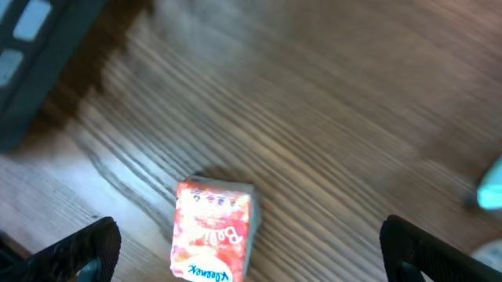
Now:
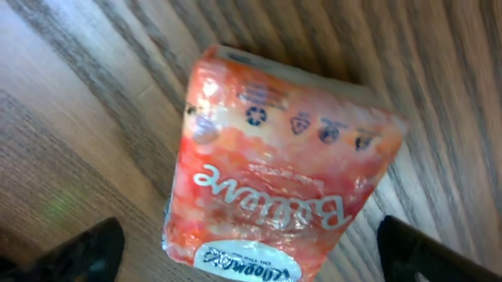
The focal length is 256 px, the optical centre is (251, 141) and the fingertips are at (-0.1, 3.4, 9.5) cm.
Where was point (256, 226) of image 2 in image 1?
[205, 246]
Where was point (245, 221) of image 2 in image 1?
[200, 244]
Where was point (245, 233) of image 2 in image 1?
[201, 250]
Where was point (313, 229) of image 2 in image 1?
[227, 244]
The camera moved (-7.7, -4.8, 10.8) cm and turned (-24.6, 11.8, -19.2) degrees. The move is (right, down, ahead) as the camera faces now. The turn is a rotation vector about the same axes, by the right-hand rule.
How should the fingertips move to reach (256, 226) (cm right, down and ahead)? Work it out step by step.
Same point in image 1: (205, 246)
Lens distortion: small
Corrected for the turn = (205, 246) rotated by (24.6, -11.8, 19.2) degrees = (138, 106)
Disparity in y = 106 - 226 = -120 px
Pixels from centre = 106 - 141 = -35 px
Depth = (focal length · move down - pixels from centre · move ahead) / disparity = (256 · (-4.8) - (-35) · 10.8) / (-120) = (-1228.8 - (-378)) / (-120) = -850.8 / (-120) = 7.1 cm
Right of the camera = (x - centre x) · depth / focal length = (256 - 251) · 7.1 / 256 = 0.1 cm
Down from the camera = (y - centre y) · depth / focal length = (226 - 141) · 7.1 / 256 = 2.4 cm
Offset = (right, down, depth) - fingertips = (0.1, 2.4, 7.1) - (-0.1, 3.4, 9.5) = (0.2, -1.0, -2.4) cm
Between the fingers? no
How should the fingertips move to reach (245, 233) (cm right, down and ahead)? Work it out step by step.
Same point in image 1: (201, 250)
Lens distortion: small
Corrected for the turn = (201, 250) rotated by (24.6, -11.8, 19.2) degrees = (133, 108)
Disparity in y = 108 - 233 = -125 px
Pixels from centre = 108 - 141 = -33 px
Depth = (focal length · move down - pixels from centre · move ahead) / disparity = (256 · (-4.8) - (-33) · 10.8) / (-125) = (-1228.8 - (-356.4)) / (-125) = -872.4 / (-125) = 7.0 cm
Right of the camera = (x - centre x) · depth / focal length = (245 - 251) · 7.0 / 256 = -0.2 cm
Down from the camera = (y - centre y) · depth / focal length = (233 - 141) · 7.0 / 256 = 2.5 cm
Offset = (right, down, depth) - fingertips = (-0.2, 2.5, 7.0) - (-0.1, 3.4, 9.5) = (-0.1, -0.9, -2.5) cm
Between the fingers? no
